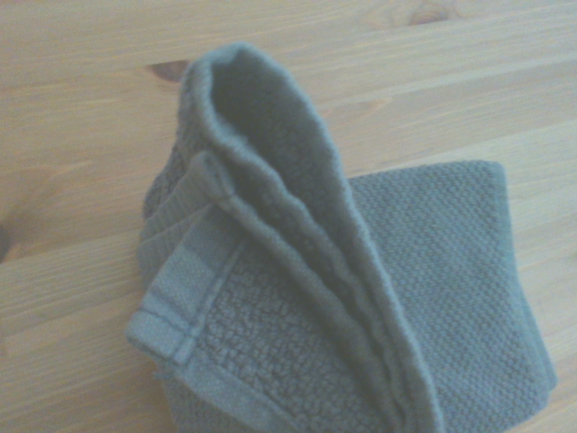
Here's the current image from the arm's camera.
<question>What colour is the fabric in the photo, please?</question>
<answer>The fabric is a muted grey.</answer>
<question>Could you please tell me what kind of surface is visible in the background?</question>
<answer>A light wooden tabletop.</answer>
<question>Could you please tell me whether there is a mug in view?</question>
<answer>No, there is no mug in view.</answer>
<question>Which is the more distant of the surface at (251,25) and the surface at (145,371)?</question>
<answer>Probably the surface at (251,25).</answer>
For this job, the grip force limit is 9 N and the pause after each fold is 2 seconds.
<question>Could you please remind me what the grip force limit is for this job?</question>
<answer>The grip force limit for this job is 9 N.</answer>
